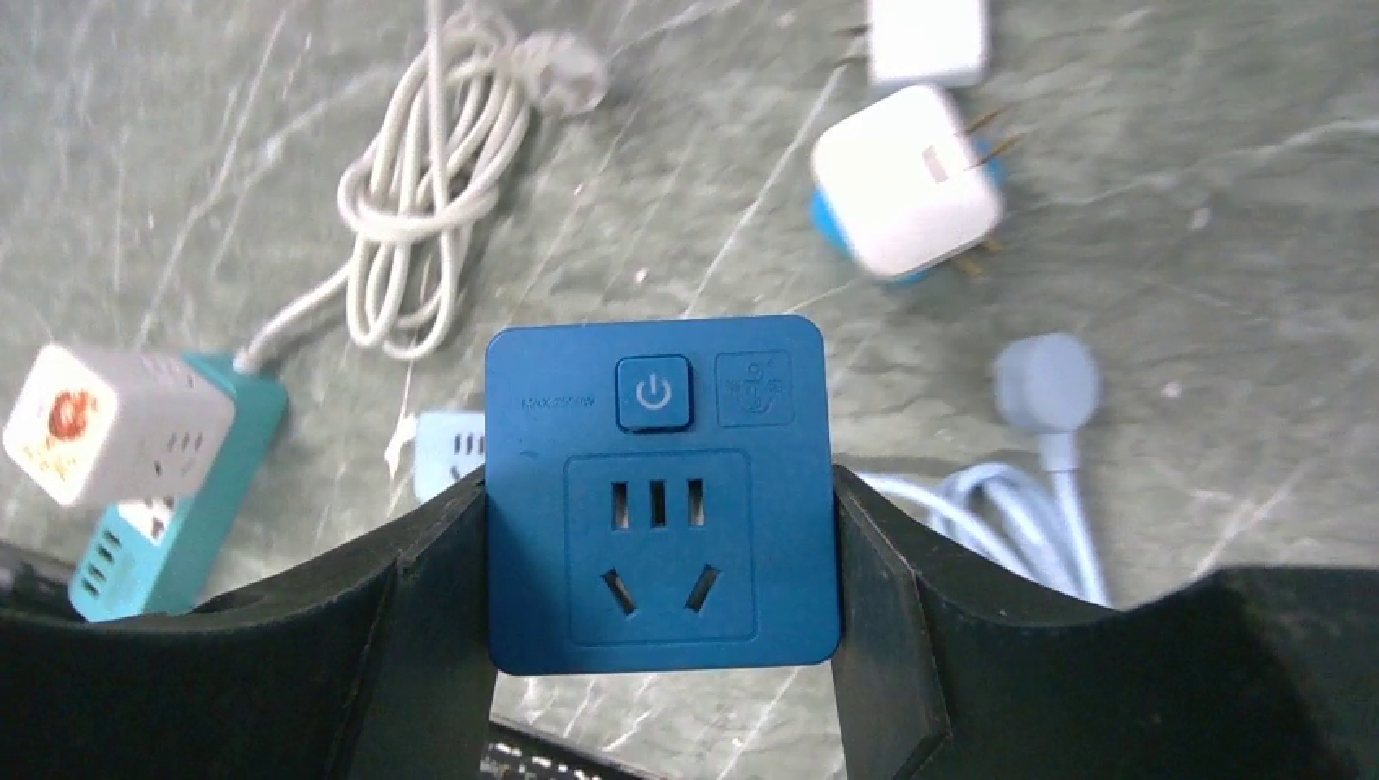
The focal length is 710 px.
gripper aperture needed for the blue cube-shaped plastic socket adapter at (657,472)? Give it in cm. Return JSON.
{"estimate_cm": 5.6}
Seen from the camera, which is farther off, the white adapter at (122,418) or the blue cube-shaped plastic socket adapter at (657,472)? Return JSON.
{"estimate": "white adapter"}
